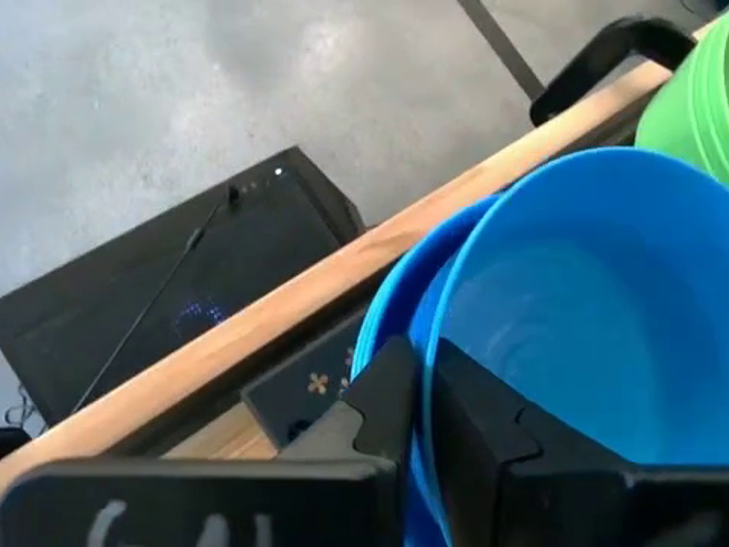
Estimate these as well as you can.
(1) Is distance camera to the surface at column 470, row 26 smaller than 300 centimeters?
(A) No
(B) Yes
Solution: B
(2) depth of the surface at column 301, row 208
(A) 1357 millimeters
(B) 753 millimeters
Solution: B
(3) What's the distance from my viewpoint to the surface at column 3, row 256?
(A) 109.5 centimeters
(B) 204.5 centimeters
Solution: A
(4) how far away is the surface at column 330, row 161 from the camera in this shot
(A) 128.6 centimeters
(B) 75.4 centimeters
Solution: A
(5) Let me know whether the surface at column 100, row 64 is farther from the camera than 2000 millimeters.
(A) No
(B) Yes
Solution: A
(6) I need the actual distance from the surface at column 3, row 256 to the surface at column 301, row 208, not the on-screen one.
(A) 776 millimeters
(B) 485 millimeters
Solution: A
